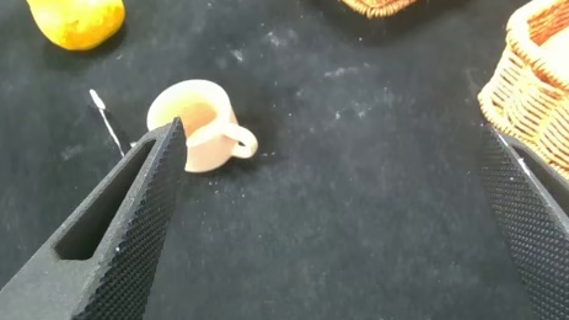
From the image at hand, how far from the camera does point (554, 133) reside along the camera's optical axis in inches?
8.98

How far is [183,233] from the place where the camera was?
0.263 meters

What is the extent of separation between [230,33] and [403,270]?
9.72 inches

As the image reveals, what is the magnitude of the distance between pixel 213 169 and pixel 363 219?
0.110 meters

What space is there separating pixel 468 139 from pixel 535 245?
194 millimetres

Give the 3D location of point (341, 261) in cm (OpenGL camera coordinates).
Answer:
(3.4, -6.0, -23.8)

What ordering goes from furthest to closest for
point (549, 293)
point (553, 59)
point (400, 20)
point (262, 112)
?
point (400, 20), point (262, 112), point (553, 59), point (549, 293)

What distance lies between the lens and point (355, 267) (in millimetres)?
235

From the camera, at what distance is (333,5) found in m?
0.358

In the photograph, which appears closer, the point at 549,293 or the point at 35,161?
the point at 549,293

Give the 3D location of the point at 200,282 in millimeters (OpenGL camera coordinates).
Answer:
(-50, -74, -244)

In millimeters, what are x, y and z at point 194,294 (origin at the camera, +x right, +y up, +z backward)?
(-53, -80, -241)

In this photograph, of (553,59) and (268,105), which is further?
(268,105)

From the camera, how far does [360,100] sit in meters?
0.297

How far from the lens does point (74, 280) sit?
0.075 metres

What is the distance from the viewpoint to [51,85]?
0.353 m

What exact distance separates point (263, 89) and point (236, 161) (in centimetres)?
6.8

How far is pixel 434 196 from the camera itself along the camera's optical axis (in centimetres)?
25.0

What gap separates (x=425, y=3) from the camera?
0.343 meters

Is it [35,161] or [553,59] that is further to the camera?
[35,161]

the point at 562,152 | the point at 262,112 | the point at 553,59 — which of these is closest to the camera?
the point at 553,59

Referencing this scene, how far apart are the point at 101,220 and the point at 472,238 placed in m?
0.211

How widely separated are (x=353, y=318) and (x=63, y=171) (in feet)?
0.759
